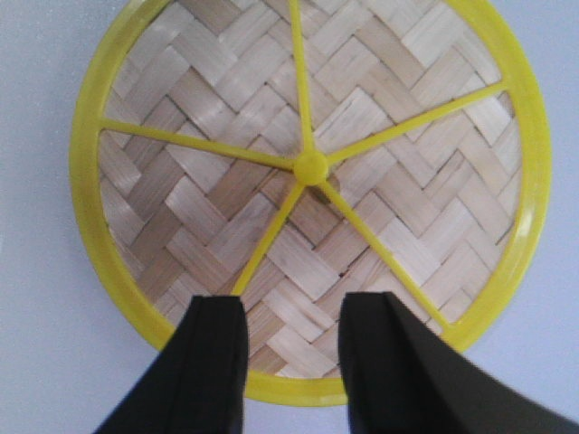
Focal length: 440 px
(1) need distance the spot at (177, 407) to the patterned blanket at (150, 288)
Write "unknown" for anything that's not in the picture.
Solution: unknown
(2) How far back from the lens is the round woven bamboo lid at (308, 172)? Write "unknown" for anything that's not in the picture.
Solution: 181 millimeters.
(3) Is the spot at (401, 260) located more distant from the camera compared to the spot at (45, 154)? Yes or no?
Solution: No.
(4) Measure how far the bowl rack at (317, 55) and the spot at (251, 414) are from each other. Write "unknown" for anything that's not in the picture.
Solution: unknown
